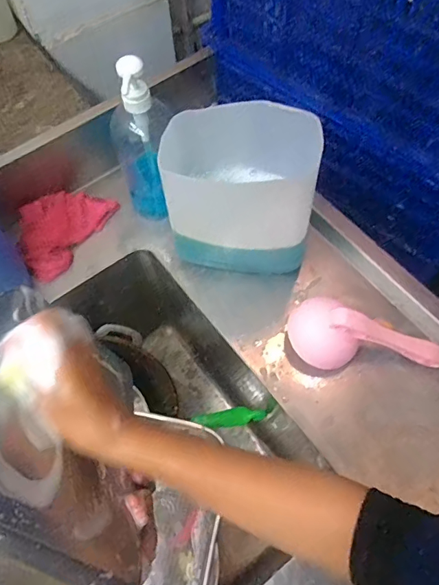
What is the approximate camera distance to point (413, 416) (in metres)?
0.590

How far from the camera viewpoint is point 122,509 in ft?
1.221

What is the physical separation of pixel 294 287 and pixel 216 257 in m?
0.123

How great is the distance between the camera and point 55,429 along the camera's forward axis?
35.5 centimetres

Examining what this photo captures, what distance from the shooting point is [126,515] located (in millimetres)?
372

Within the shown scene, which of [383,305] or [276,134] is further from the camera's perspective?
[383,305]

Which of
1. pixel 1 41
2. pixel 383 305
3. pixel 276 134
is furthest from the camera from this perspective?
pixel 1 41

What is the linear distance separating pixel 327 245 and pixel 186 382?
15.30 inches

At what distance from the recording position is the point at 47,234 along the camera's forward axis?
2.303 ft

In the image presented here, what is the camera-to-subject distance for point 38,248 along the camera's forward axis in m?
0.702

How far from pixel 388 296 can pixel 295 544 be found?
0.389 m

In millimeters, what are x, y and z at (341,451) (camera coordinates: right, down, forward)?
(152, 199, 584)

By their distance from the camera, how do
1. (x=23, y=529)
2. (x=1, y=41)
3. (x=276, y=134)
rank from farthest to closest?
(x=1, y=41) > (x=276, y=134) > (x=23, y=529)

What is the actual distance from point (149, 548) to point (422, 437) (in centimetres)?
36.5

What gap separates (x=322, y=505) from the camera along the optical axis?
1.156ft

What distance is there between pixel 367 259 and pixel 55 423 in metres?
0.475

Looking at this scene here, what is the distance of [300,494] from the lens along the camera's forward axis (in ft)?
1.164

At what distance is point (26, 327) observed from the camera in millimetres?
373

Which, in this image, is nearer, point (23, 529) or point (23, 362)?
point (23, 529)

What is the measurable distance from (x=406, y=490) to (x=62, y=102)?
80.8cm

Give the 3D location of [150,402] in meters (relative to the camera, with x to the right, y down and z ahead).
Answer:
(-0.118, 0.187, 0.798)

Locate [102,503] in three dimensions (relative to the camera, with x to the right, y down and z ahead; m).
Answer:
(-0.090, 0.162, 0.360)

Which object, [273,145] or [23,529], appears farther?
[273,145]
